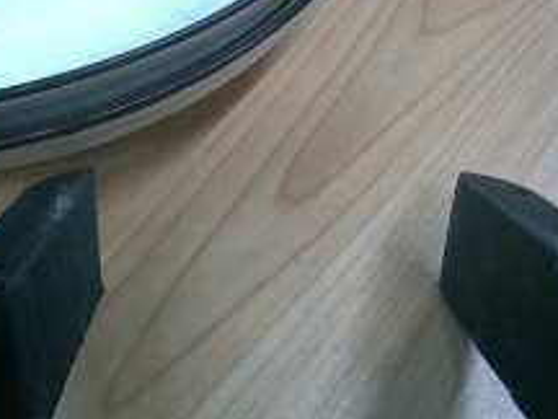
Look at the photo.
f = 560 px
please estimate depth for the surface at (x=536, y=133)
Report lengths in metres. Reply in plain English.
The surface at (x=536, y=133) is at a depth of 0.127 m.
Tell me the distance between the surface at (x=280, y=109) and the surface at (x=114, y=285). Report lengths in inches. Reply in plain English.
Measured in 3D, the distance from the surface at (x=280, y=109) to the surface at (x=114, y=285) is 2.0 in.
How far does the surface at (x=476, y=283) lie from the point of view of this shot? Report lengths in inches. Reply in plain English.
The depth of the surface at (x=476, y=283) is 3.4 in.
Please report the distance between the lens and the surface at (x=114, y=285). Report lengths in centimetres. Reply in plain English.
From where the picture was taken, the surface at (x=114, y=285) is about 10.2 cm away.
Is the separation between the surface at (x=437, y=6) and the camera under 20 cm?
yep
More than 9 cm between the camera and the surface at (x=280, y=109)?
yep
